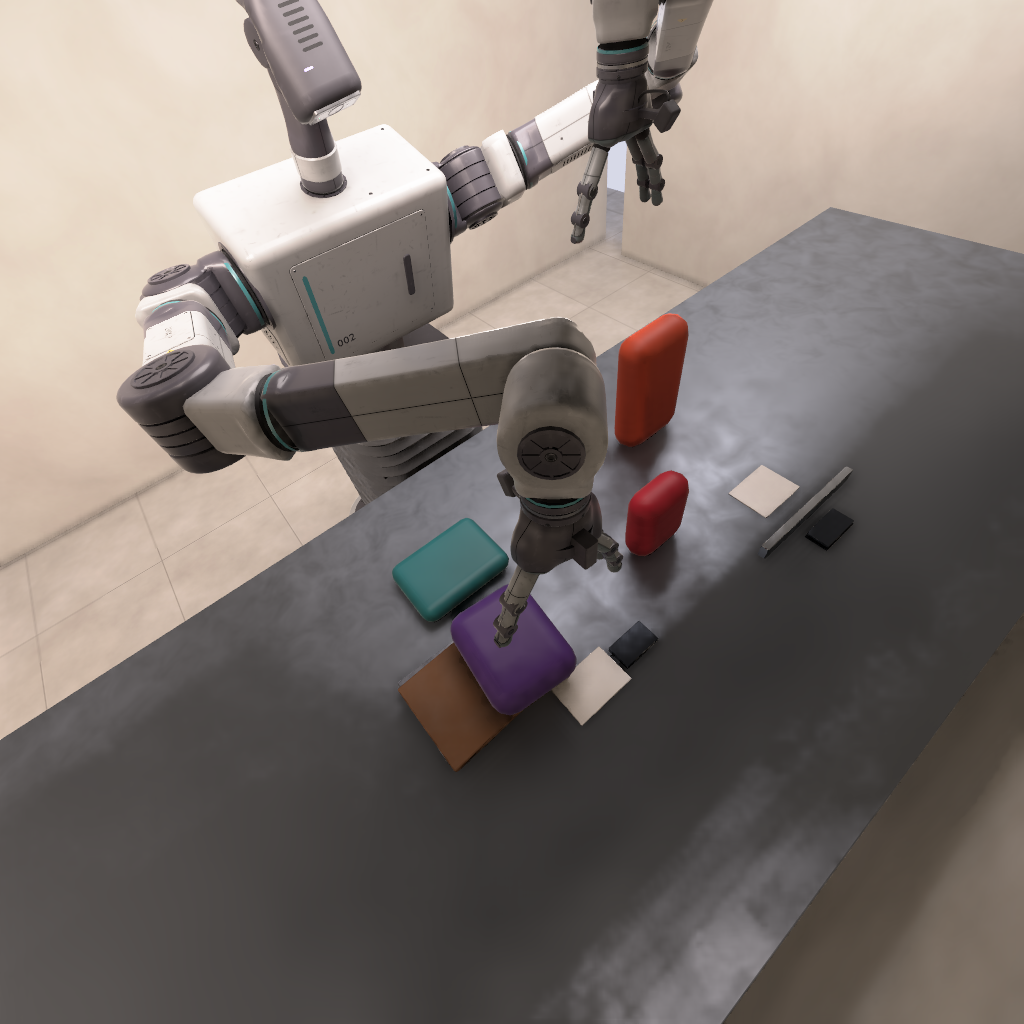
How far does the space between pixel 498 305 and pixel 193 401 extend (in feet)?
8.07

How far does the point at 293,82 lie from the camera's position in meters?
0.56

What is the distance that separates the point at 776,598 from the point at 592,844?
0.40 metres

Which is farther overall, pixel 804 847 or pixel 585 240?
pixel 585 240

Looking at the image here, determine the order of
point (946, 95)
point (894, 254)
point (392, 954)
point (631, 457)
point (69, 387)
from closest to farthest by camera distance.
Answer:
1. point (392, 954)
2. point (631, 457)
3. point (894, 254)
4. point (946, 95)
5. point (69, 387)

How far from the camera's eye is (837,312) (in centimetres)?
105.4

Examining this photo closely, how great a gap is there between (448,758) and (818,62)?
241.4cm

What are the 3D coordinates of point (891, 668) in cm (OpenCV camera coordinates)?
(47.6, 19.6, 61.1)

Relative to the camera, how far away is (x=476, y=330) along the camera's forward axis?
2.54m

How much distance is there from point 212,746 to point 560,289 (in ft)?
8.63

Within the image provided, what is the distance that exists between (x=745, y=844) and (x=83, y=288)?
229.7 cm

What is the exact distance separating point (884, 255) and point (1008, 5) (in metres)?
0.88

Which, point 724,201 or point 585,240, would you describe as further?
point 585,240

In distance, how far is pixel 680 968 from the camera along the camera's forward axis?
0.47m

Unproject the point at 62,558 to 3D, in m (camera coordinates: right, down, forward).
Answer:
(-1.783, 0.184, 1.933)

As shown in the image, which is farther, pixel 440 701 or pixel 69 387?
pixel 69 387

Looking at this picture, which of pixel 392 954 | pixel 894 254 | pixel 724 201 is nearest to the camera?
pixel 392 954

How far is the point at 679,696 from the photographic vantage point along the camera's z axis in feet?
2.04

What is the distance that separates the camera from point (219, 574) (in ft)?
5.86

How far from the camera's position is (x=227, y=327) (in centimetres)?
68.5

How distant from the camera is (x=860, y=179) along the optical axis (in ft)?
5.78

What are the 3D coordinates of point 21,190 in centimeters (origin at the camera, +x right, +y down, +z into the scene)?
(-143.3, -93.9, 142.3)

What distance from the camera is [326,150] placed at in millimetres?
677
